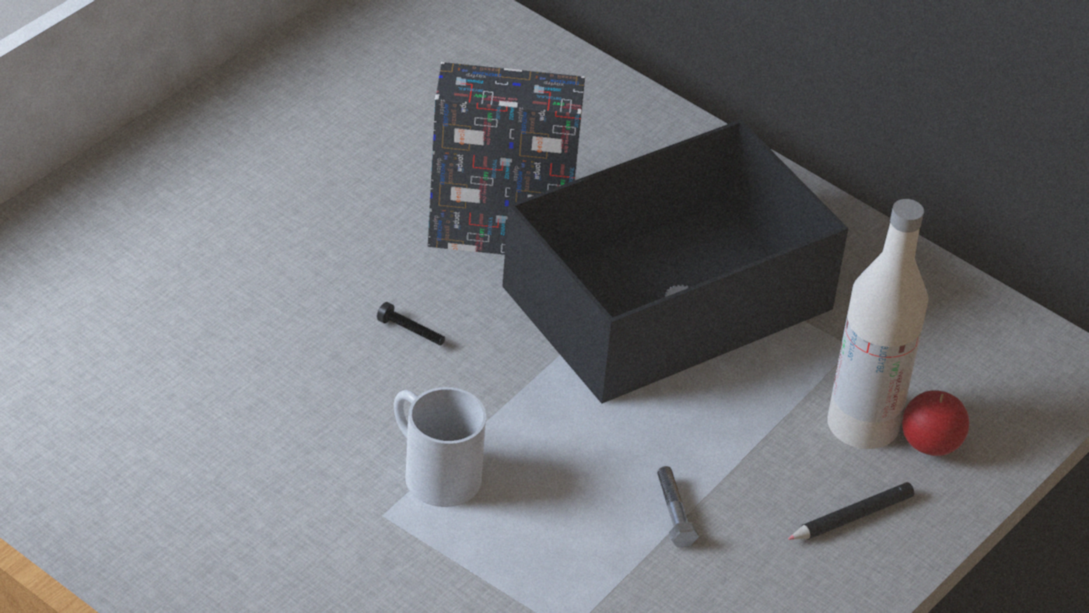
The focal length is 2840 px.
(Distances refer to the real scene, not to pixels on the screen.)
- spatial distance point [840, 203] to point [81, 271]: 0.85 meters
- range to the mug at [442, 444]: 2.78 meters
- the bolt at [676, 510] ↔ the bottle at [880, 338] distance: 0.27 meters
- lens-to-bottle at [880, 338] distance: 2.83 meters
- deeper object, the bolt at [676, 510] vs point [948, 238]: Point [948, 238]
- the mug at [442, 444]–point [463, 194] distance: 0.38 meters
- point [1027, 499] distance from viewpoint: 2.90 meters
- depth of point [15, 209]: 3.11 meters
